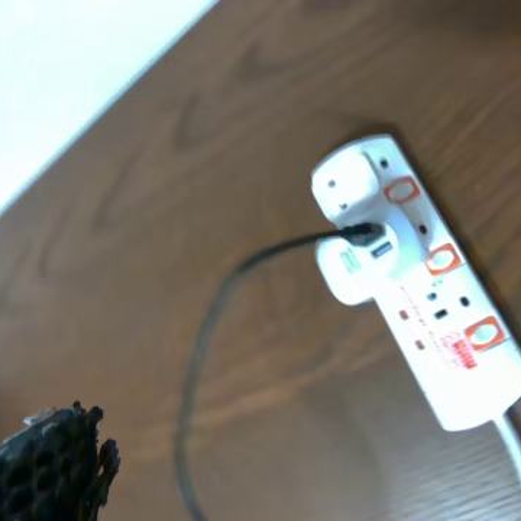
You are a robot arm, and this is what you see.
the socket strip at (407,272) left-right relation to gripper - right
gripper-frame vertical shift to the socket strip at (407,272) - down: 7.0 centimetres
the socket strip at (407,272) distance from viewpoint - 31.7 centimetres
